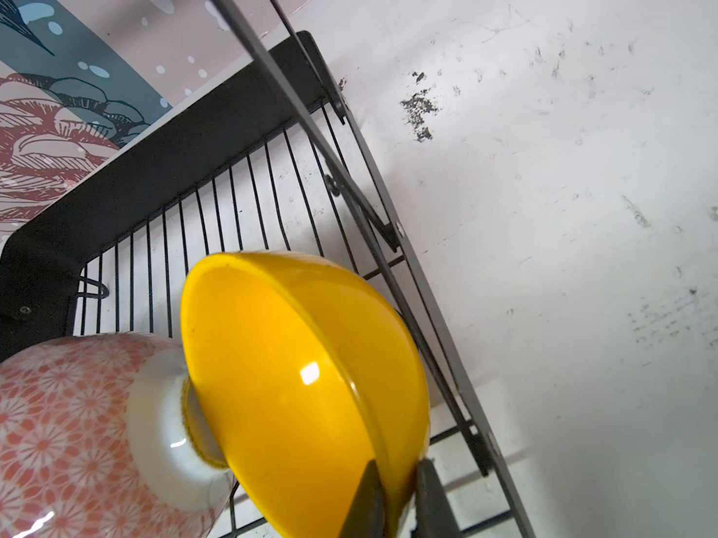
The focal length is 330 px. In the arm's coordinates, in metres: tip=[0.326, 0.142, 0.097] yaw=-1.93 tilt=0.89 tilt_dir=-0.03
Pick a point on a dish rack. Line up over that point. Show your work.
Dish rack: pixel (243, 177)
Going straight down, the gripper lands at: (459, 450)
Error right in the picture ≈ -0.173 m
Error up in the picture ≈ 0.201 m
Picture right, in the arm's axes = (cos(yaw), sin(yaw)) = (cos(-1.93), sin(-1.93)) = (-0.352, -0.936)
Picture up, in the arm's axes = (-sin(yaw), cos(yaw)) = (0.936, -0.352)
Move = error right × picture right + error up × picture up = -0.173 × (-0.352, -0.936) + 0.201 × (0.936, -0.352) = (0.249, 0.091) m
Target = tip + move = (0.326, 0.142) + (0.249, 0.091) = (0.575, 0.233) m
Length of the move = √(0.249² + 0.091²) = 0.265 m
Lined up before the move (within 0.02 m)? 0.265 ≥ 0.02, so no
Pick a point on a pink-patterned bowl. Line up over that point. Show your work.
Pink-patterned bowl: pixel (84, 478)
Going straight down, the gripper lands at: (459, 450)
Error right in the picture ≈ -0.109 m
Error up in the picture ≈ -0.003 m
Picture right, in the arm's axes = (cos(yaw), sin(yaw)) = (cos(-1.93), sin(-1.93)) = (-0.352, -0.936)
Picture up, in the arm's axes = (-sin(yaw), cos(yaw)) = (0.936, -0.352)
Move = error right × picture right + error up × picture up = -0.109 × (-0.352, -0.936) + (-0.003) × (0.936, -0.352) = (0.036, 0.103) m
Target = tip + move = (0.326, 0.142) + (0.036, 0.103) = (0.362, 0.245) m
Length of the move = √(0.036² + 0.103²) = 0.109 m
Lined up before the move (within 0.02 m)? 0.109 ≥ 0.02, so no
